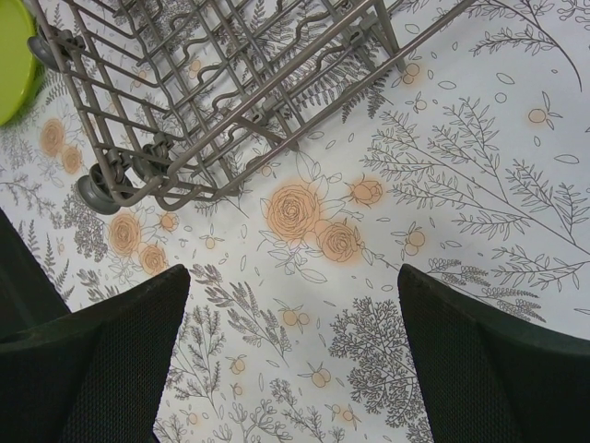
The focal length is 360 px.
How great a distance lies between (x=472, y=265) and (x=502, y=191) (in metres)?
0.05

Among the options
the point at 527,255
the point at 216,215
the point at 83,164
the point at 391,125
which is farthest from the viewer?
the point at 83,164

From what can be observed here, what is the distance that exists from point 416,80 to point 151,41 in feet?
0.78

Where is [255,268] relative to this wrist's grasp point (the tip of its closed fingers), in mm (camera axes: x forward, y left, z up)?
(129, 29, -14)

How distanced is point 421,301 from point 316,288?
144 millimetres

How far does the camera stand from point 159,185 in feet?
0.64

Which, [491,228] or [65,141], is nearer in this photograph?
[491,228]

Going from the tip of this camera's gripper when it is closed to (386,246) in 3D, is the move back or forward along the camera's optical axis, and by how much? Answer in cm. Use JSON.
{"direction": "forward", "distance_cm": 9.0}

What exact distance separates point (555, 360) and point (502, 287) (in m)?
0.17

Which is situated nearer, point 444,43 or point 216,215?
point 444,43

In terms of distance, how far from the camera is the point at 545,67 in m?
0.20

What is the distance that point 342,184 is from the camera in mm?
251

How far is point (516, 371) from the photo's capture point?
0.07 m

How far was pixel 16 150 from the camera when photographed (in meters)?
0.40

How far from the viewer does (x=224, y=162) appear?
10.93 inches

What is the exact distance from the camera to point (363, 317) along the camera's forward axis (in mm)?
245

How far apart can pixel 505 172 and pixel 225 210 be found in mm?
197

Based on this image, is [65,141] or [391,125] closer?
[391,125]

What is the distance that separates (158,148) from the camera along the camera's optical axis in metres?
0.27

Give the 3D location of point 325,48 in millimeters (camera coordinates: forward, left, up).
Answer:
(255, -22, 125)

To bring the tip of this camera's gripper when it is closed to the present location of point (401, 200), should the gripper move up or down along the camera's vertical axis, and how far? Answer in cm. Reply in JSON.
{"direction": "up", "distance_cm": 3.5}

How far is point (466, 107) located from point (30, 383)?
0.24m

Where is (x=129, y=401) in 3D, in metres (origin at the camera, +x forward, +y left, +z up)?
(0.096, 0.044, -0.047)

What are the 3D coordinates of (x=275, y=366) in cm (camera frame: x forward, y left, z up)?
(27.1, 1.5, -10.6)

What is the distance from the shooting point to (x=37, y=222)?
38.7cm

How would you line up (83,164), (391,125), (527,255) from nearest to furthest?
(527,255), (391,125), (83,164)

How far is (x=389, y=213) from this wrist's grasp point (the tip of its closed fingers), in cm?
11.3
